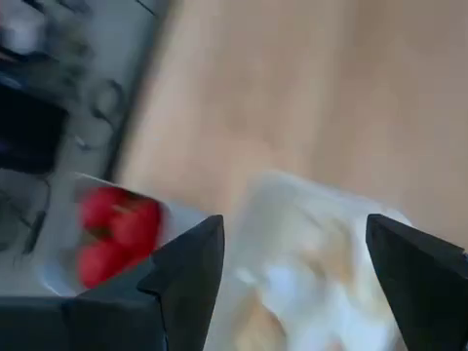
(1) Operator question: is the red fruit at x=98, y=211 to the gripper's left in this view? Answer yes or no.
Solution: yes
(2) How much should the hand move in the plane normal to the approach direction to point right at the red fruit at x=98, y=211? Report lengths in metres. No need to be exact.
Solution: left 0.21 metres; down 0.11 metres
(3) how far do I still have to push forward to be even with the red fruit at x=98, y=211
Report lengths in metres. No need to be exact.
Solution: 0.25 metres
